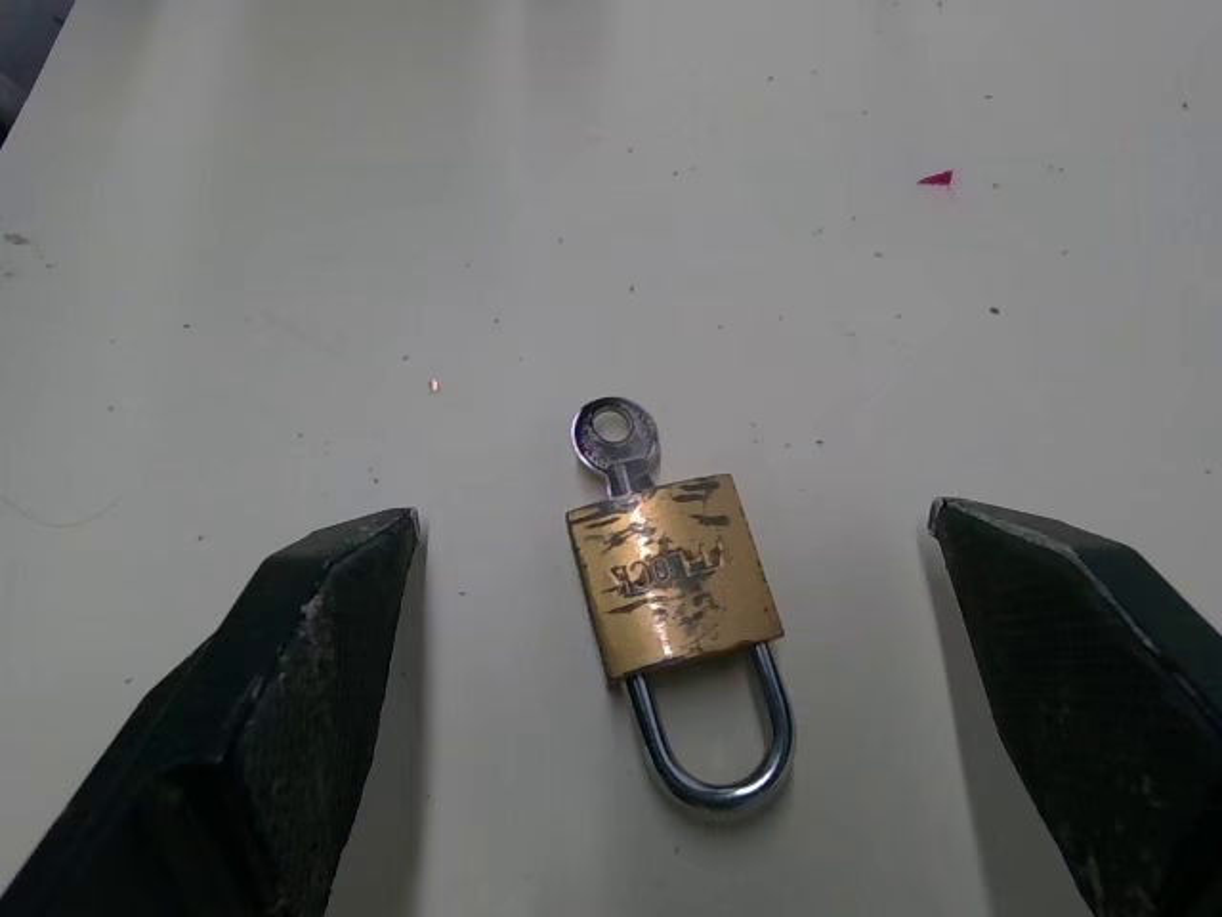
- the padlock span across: 23 mm.
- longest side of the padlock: 58 mm.
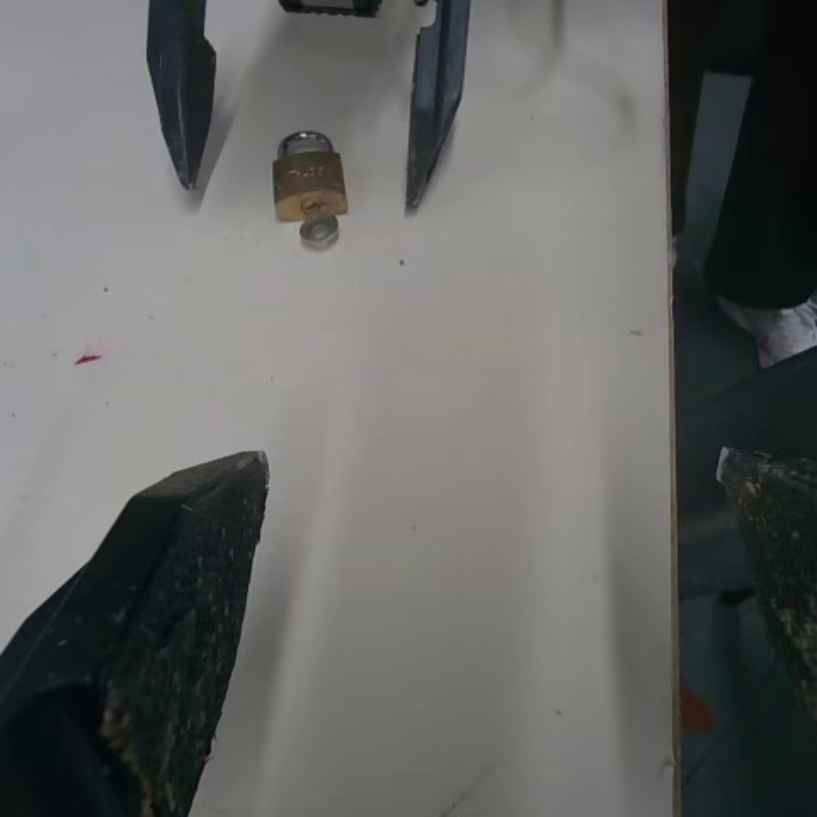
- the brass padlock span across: 22 mm.
